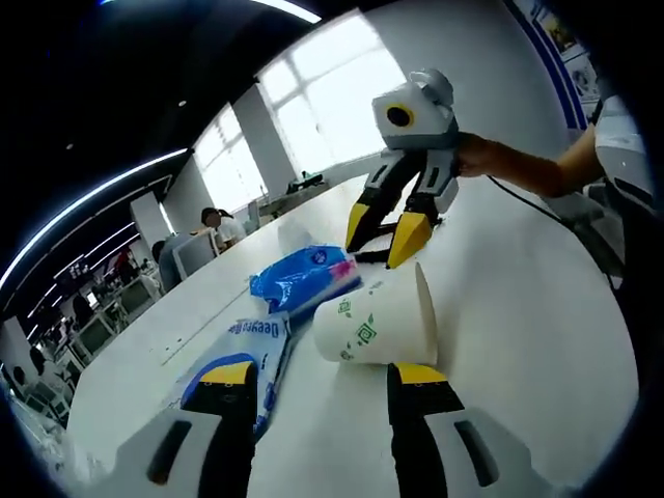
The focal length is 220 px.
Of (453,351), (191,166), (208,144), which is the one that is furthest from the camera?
(191,166)

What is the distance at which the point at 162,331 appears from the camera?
1.308ft

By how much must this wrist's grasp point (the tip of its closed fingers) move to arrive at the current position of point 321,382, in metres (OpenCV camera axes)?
(-0.004, 0.051, 0.042)

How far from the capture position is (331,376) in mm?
169

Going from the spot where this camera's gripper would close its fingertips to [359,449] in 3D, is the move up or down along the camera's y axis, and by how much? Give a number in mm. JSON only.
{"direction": "down", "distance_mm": 69}

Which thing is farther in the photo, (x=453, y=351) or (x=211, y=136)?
(x=211, y=136)

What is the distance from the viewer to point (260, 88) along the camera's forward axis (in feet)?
7.352

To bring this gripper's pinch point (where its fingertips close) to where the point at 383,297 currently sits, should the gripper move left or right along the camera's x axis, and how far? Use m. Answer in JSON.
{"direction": "right", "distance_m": 0.037}

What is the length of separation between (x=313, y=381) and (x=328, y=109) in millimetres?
2636

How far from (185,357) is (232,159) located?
12.561ft

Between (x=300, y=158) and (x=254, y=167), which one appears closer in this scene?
(x=300, y=158)

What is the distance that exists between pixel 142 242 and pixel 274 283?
6082 millimetres

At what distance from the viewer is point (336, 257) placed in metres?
0.278

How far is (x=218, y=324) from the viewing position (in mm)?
330

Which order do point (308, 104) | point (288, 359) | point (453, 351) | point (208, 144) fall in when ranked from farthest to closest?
point (208, 144)
point (308, 104)
point (288, 359)
point (453, 351)

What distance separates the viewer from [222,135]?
3096 mm

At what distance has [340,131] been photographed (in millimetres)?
2140

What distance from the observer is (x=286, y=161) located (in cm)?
265.2

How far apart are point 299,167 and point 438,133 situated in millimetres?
2810

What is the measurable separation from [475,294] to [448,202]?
0.094m

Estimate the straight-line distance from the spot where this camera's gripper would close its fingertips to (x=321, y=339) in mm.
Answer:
33

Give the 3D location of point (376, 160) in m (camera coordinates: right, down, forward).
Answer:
(0.498, -1.065, 2.077)

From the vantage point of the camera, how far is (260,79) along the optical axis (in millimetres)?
2184

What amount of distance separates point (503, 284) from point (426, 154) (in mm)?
154

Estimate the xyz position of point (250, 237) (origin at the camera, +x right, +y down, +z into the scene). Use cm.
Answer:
(-37.9, -12.4, 102.2)

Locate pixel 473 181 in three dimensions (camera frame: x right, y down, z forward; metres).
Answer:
(0.428, -0.240, 0.511)

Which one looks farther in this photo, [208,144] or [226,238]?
[208,144]
